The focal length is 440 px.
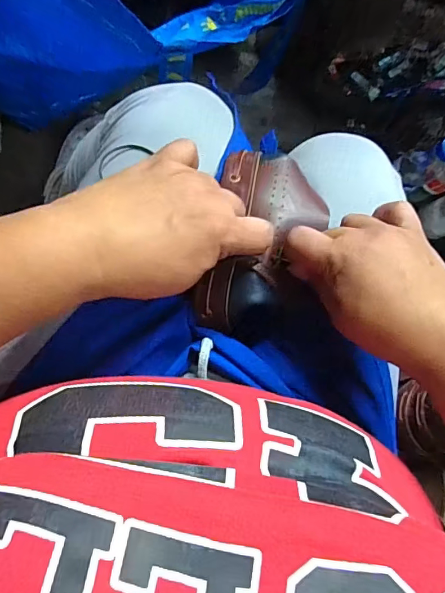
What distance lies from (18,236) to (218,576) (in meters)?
0.171

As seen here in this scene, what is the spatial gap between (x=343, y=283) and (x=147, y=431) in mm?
145

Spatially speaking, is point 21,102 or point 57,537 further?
point 21,102

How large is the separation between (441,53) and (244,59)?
1.113 ft

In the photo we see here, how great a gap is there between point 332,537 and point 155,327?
19.1 centimetres

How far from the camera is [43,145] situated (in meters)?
0.769

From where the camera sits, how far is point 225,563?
0.483 feet

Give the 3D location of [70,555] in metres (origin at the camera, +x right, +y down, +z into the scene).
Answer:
(-0.047, 0.081, 0.138)

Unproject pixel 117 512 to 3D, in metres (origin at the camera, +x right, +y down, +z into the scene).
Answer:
(-0.036, 0.074, 0.151)

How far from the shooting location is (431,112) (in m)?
0.720

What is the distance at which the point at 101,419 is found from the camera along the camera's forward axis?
0.220 metres

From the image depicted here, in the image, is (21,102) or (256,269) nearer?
(256,269)

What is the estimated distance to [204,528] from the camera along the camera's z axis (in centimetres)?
15.3

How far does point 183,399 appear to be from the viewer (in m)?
0.236

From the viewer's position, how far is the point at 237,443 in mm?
216

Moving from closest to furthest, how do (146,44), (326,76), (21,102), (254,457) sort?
(254,457)
(146,44)
(21,102)
(326,76)

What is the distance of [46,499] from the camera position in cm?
15.0

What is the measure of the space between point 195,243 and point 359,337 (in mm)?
118

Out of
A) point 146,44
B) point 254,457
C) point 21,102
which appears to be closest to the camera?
point 254,457

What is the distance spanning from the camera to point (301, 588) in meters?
0.145

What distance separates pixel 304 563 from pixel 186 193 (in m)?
0.190

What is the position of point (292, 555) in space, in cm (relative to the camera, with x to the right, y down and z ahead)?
(2.4, 8.8, 15.1)

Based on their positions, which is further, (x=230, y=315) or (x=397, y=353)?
(x=230, y=315)
